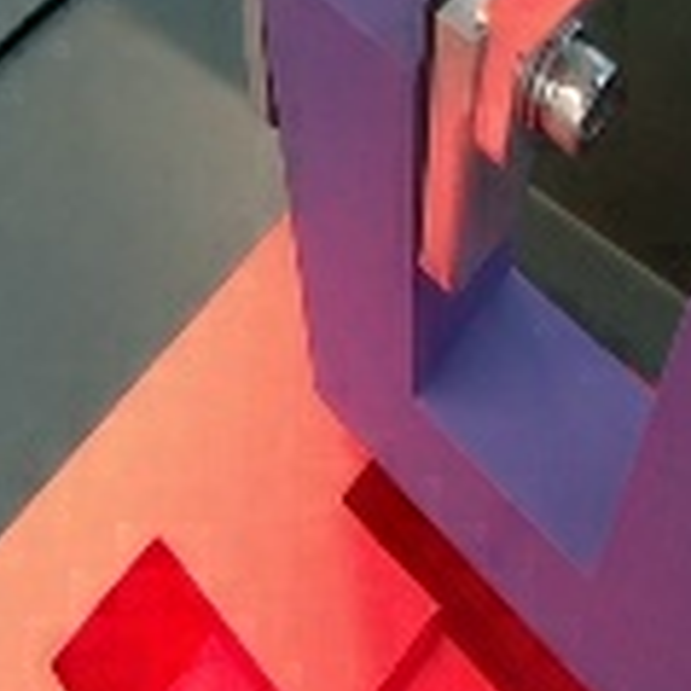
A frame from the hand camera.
What's the depth to the spot at (299, 606)?
[A] 17 inches
[B] 8 inches
[C] 35 inches
[D] 71 inches
Answer: B
How much farther from the camera is the spot at (548, 258) than the spot at (461, 386)?
[A] 5 inches
[B] 3 inches
[C] 9 inches
[D] 15 inches
Answer: A
depth of the spot at (664, 142)
[A] 3 inches
[B] 6 inches
[C] 11 inches
[D] 20 inches
Answer: C
distance the spot at (299, 606) and the spot at (571, 246)
[A] 12 inches
[B] 6 inches
Answer: B
What distance separates the spot at (571, 246) from the camera?
[A] 6 inches
[B] 22 inches
[C] 3 inches
[D] 12 inches
Answer: D
